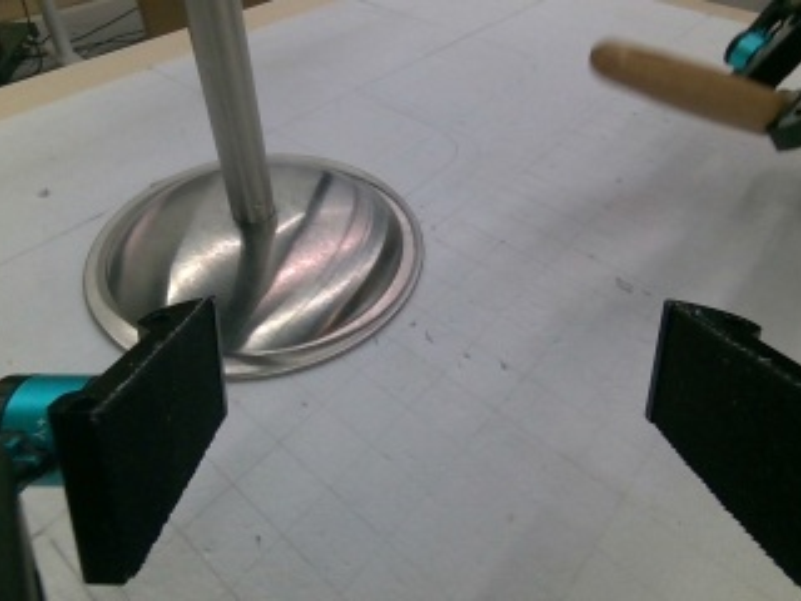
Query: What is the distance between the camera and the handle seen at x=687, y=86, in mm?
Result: 217 mm
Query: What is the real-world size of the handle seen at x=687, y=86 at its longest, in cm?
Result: 8.3 cm
